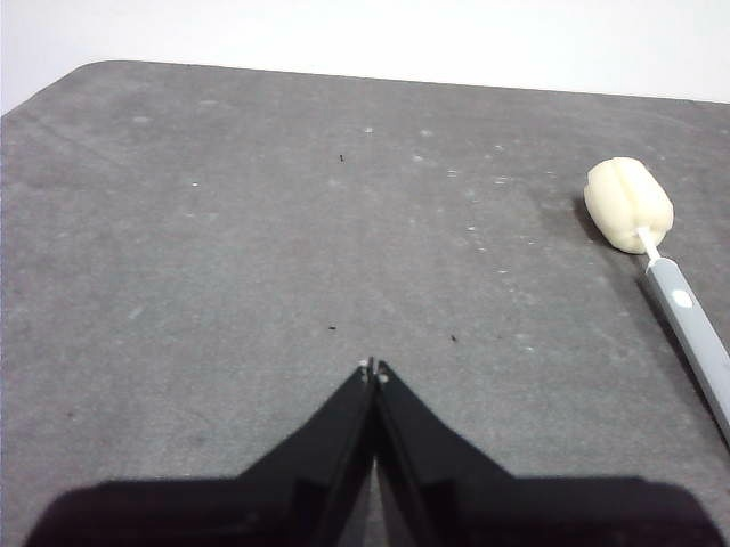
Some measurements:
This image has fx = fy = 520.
1. please estimate depth for the spot at pixel [434, 360]
28.9 cm
2. please estimate depth for the spot at pixel [146, 331]
29.0 cm
3. please estimate depth for the spot at pixel [313, 279]
33.9 cm
4. please estimate depth for the spot at pixel [414, 456]
8.5 cm
5. please estimate depth for the spot at pixel [122, 280]
32.4 cm
6. please estimate depth for the spot at pixel [34, 266]
32.8 cm
